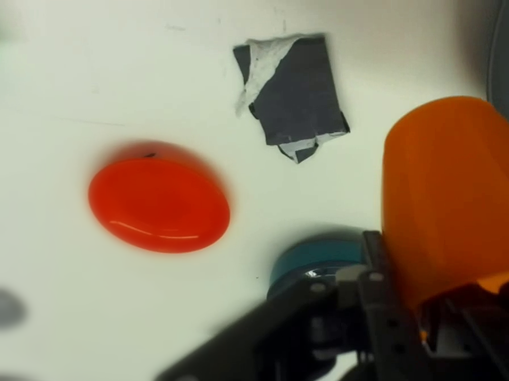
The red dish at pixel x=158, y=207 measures 3.8 inches across.
